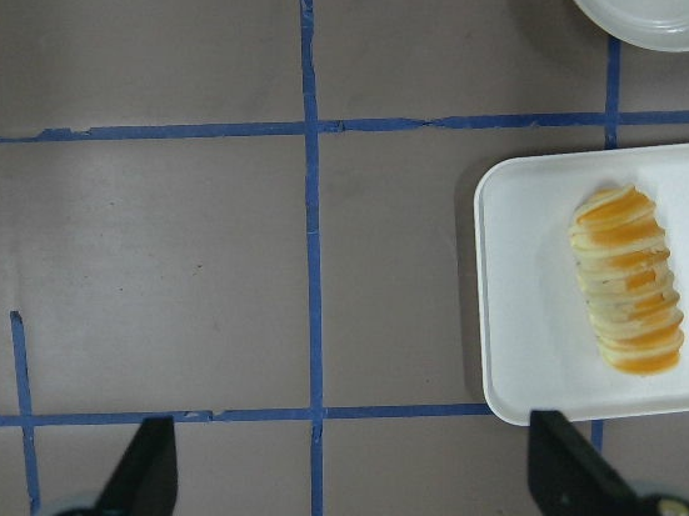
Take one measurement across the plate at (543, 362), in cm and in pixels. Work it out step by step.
True span ≈ 22.0 cm
Opposite edges: (587, 152), (599, 417)
Apparent span = √((599 - 587)² + (417 - 152)²) = 265 px
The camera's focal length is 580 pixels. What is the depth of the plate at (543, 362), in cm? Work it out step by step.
Distance from the camera = focal length · true span / apparent span = 580 · 22.0 / 265 = 48.2 cm
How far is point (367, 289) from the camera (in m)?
0.47
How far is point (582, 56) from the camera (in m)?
0.45
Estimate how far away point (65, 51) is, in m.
0.44
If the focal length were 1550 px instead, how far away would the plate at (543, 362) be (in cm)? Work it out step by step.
Distance from the camera = focal length · true span / apparent span = 1550 · 22.0 / 265 = 128.7 cm
